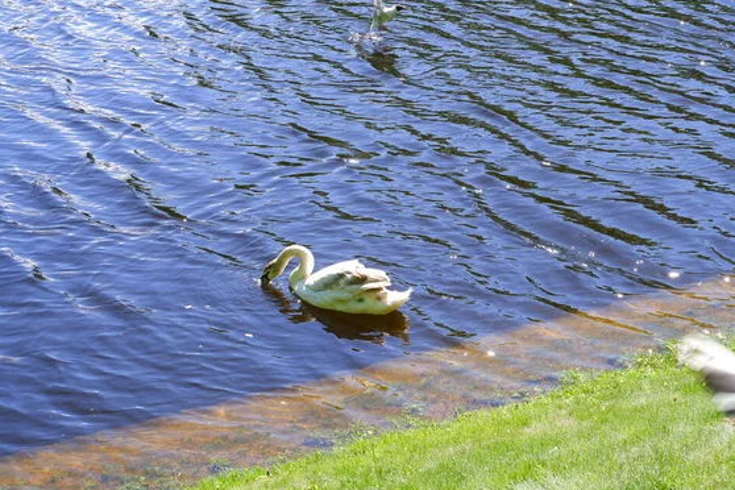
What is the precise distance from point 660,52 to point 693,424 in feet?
100

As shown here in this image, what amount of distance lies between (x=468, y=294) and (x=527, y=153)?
8980 millimetres

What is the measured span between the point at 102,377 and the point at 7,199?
36.4 feet

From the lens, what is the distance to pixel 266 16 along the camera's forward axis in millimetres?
59460

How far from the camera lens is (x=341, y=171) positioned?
42.3m

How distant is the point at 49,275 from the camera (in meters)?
36.2

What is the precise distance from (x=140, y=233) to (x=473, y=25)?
1877cm

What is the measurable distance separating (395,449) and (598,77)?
2626cm

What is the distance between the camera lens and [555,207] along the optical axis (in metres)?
39.0

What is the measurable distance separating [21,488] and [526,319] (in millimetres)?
9151

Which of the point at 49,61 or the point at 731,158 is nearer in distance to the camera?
the point at 731,158

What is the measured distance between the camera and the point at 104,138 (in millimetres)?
46487

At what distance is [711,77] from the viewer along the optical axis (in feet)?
159

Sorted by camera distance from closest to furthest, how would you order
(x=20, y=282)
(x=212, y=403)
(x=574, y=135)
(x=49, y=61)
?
(x=212, y=403) < (x=20, y=282) < (x=574, y=135) < (x=49, y=61)

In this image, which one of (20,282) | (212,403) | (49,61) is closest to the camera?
(212,403)

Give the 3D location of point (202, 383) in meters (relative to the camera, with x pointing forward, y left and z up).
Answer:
(30.47, 2.15, -1.80)

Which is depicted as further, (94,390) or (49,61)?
(49,61)

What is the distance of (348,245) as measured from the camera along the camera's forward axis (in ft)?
123

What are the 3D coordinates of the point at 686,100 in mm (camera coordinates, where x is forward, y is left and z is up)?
(46338, -6307, 2848)

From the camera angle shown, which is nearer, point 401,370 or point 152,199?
point 401,370

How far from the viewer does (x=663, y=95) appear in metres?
47.0

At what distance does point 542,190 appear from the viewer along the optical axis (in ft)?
132

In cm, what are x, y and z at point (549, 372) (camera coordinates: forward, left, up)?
(2944, -229, -160)
